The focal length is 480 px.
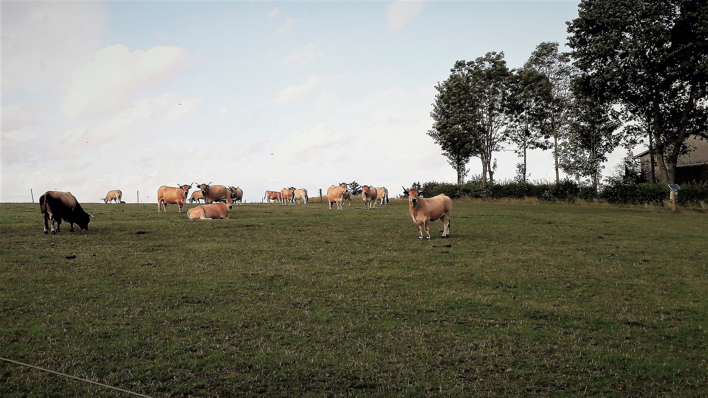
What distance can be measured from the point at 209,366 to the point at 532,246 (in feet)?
49.3

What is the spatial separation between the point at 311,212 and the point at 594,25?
30.6 meters

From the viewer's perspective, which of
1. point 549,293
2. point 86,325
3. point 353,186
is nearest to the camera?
point 86,325

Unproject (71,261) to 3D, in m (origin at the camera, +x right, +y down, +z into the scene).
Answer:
(-9.33, 2.05, 15.86)

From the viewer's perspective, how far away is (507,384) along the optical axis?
7387 millimetres

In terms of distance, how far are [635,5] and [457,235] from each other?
3102 centimetres

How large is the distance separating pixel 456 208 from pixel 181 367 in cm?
3268

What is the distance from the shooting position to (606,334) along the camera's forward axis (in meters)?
9.55

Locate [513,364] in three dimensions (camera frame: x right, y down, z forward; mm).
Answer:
(2705, 2805, 8125)

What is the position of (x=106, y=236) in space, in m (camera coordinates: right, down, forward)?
(-10.92, 1.63, 21.14)

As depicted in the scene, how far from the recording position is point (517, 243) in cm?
2008

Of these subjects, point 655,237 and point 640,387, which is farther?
point 655,237

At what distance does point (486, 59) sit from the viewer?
6016 cm

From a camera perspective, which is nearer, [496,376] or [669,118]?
[496,376]

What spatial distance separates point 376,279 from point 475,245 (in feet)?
23.2

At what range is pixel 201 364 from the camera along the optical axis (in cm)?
789

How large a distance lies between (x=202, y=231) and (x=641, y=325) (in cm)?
1809

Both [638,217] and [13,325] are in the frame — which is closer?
[13,325]

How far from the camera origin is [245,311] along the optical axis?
1074 cm

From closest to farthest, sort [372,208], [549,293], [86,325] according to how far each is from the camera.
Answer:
[86,325] < [549,293] < [372,208]

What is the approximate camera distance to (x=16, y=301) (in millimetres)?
11453

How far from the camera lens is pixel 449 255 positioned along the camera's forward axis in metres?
17.2

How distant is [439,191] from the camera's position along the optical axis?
58.0 metres
